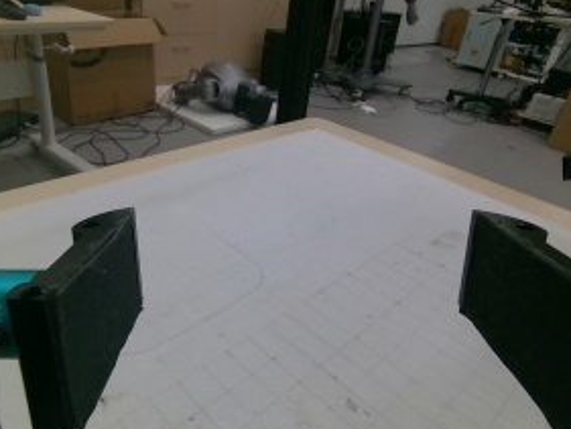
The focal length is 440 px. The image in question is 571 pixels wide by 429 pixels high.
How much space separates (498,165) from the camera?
2.475 metres

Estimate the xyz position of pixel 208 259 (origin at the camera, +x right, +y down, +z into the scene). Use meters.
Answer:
(-0.067, 0.038, 0.375)

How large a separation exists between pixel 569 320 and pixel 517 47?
14.928 ft

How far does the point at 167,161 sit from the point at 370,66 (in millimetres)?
3431

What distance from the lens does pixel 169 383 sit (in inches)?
10.37

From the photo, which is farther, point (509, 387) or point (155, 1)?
point (155, 1)

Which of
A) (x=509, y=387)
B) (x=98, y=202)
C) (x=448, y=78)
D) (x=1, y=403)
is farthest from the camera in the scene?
(x=448, y=78)

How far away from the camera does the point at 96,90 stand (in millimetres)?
2255

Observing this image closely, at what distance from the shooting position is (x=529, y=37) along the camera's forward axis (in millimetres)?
3808

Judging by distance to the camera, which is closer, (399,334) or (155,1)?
(399,334)

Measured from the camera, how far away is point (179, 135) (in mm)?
2303

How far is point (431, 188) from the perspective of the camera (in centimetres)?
56.3

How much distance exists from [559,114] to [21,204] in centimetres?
310.1

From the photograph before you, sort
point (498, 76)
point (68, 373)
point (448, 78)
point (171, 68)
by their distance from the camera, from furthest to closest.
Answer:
point (448, 78) > point (498, 76) > point (171, 68) > point (68, 373)

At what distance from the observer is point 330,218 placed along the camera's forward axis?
463mm

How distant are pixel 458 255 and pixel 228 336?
0.808ft

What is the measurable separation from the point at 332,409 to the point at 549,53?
170.69 inches

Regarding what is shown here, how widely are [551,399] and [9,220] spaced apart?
42.8cm

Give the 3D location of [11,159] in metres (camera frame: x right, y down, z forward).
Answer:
(-1.191, -0.238, 1.835)

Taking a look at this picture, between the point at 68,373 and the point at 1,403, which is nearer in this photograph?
the point at 68,373

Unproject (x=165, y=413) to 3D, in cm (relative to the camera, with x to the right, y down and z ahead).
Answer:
(-6.8, 11.3, 24.6)

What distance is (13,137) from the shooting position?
79.07 inches

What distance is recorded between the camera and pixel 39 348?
2.55 inches
